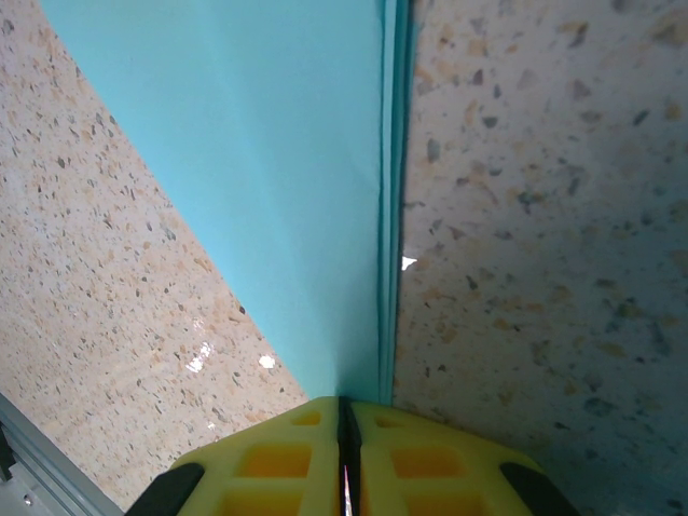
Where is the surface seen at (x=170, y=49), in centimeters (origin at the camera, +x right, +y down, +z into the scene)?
(-3.5, -4.2, 8.4)

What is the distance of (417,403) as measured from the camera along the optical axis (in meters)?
0.080

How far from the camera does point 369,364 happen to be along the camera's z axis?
3.24 inches

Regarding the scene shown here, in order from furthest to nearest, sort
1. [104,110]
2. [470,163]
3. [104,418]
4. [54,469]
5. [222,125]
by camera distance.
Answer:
1. [54,469]
2. [104,418]
3. [104,110]
4. [222,125]
5. [470,163]

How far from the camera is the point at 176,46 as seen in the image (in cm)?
8.3

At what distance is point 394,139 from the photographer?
0.210 ft

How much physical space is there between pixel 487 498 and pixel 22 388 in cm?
28.9

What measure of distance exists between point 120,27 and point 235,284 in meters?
0.061

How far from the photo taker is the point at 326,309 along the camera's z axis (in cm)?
8.4

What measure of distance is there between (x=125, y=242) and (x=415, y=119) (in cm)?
9.5

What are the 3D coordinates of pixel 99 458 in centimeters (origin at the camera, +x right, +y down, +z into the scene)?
(-12.3, 10.1, 21.0)

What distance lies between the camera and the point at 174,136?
92 millimetres

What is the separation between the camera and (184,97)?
0.284 ft

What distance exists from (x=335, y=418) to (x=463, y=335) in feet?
0.092

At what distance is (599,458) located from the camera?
6.4cm

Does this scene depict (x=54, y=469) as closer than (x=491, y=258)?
No

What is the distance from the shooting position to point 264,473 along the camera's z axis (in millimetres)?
70

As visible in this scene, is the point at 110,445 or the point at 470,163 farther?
the point at 110,445

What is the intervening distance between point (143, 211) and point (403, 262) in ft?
0.244

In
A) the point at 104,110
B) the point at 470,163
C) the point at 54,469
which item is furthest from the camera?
the point at 54,469

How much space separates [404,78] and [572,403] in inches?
2.14

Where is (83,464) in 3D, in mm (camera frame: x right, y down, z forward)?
(-144, 115, 231)

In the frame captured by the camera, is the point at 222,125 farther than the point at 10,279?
No
